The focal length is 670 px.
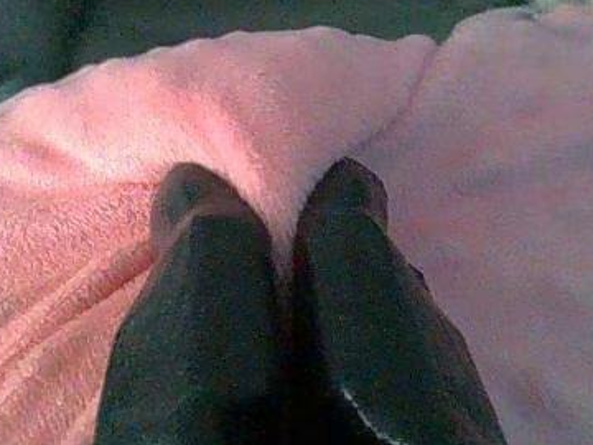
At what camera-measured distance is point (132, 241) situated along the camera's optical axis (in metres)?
0.110

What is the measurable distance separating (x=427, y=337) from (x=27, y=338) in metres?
0.069

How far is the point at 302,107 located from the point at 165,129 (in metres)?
0.025

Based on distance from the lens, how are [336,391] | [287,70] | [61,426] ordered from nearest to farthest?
[336,391] < [61,426] < [287,70]

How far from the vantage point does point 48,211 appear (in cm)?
12.1

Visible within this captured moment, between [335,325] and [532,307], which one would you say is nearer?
[335,325]

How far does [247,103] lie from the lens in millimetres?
102

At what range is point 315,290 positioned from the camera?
70mm

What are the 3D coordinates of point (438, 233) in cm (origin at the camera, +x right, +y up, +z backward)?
(2.4, -0.2, -11.8)

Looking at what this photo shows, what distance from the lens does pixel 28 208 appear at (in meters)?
0.124

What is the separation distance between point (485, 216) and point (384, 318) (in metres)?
0.065

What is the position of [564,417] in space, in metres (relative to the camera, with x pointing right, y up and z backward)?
(0.036, -0.026, -0.099)

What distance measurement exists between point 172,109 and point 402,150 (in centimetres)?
4.2

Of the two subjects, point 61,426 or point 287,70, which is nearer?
point 61,426

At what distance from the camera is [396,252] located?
75 mm

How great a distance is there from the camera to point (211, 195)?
0.287 feet

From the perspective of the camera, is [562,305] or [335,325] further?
[562,305]

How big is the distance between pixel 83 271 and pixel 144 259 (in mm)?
11

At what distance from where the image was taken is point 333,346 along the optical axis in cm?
6.4

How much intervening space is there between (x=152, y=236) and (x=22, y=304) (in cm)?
3.5

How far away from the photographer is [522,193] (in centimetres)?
13.1

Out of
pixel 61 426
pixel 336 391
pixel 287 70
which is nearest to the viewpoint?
pixel 336 391

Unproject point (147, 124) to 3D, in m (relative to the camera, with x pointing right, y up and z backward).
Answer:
(-0.026, 0.017, -0.115)
